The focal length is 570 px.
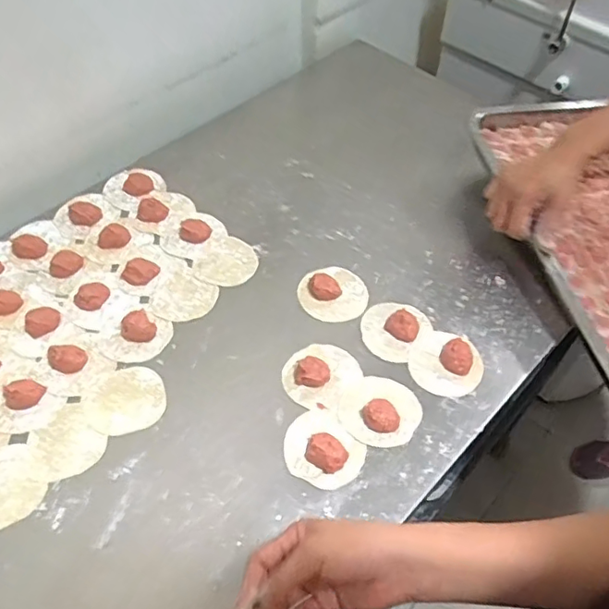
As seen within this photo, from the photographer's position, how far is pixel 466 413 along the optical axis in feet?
1.919

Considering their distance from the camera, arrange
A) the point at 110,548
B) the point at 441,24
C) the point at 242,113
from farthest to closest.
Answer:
the point at 441,24, the point at 242,113, the point at 110,548

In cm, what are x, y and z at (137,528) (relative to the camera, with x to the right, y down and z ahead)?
(-15.5, 20.7, 51.4)

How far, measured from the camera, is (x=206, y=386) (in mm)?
606

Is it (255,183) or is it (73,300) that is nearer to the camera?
(73,300)

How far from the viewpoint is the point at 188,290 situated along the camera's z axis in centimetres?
68.7

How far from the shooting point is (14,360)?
0.620m

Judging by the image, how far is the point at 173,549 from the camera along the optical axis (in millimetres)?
503

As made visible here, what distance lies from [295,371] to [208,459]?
12.9cm

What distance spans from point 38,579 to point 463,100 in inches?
34.42

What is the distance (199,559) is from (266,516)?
7.0 centimetres

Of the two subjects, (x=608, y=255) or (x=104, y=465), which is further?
(x=608, y=255)

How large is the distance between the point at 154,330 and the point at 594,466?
1.179 m

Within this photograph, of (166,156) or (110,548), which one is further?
(166,156)

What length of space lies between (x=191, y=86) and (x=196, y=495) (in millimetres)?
654

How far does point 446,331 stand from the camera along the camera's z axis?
0.654m

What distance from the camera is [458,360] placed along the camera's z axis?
61.1 centimetres

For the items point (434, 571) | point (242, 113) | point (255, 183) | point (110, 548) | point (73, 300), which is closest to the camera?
point (434, 571)

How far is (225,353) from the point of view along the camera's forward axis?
2.082 ft

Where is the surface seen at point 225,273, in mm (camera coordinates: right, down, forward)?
(-97, -37, 700)

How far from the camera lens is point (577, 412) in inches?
55.22

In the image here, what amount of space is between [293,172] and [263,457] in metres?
0.434

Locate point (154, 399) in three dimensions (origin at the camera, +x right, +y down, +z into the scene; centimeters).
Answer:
(-15.6, 10.1, 59.2)
